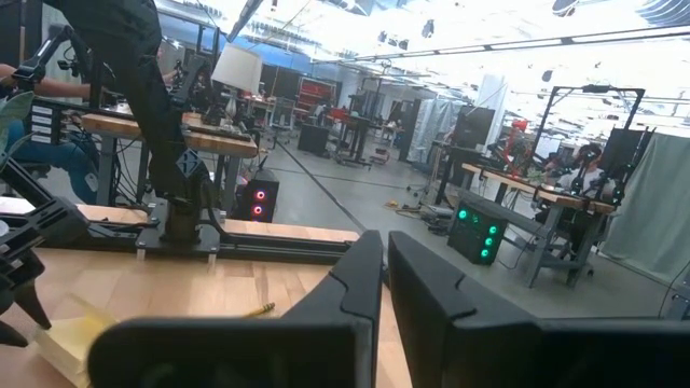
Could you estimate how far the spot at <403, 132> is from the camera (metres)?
~5.351 m.
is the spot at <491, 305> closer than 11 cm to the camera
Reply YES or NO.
YES.
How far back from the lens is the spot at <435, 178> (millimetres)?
~4707 mm.
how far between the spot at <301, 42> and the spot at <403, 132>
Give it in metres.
~1.977 m.
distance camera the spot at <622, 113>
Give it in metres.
~3.426 m.
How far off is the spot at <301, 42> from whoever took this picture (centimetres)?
~497.7 cm.
